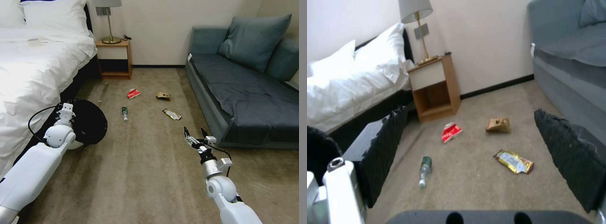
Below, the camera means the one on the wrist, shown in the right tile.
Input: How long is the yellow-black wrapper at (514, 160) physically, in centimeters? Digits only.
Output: 19.3
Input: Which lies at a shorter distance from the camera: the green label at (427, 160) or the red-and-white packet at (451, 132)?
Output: green label
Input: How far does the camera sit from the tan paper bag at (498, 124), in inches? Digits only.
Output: 38.1
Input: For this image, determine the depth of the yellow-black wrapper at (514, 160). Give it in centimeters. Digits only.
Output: 69.8
